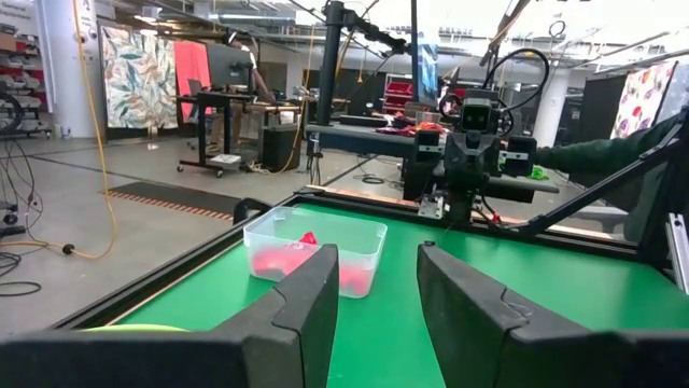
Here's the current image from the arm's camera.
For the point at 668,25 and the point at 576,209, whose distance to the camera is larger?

The point at 668,25, by depth.

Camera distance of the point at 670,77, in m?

I'd say 3.52 meters.

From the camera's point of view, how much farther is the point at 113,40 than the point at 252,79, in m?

It's 1.02 meters deeper.

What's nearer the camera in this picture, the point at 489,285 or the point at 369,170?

The nearer one is the point at 489,285.

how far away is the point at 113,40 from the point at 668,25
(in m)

The distance is about 7.59 meters.

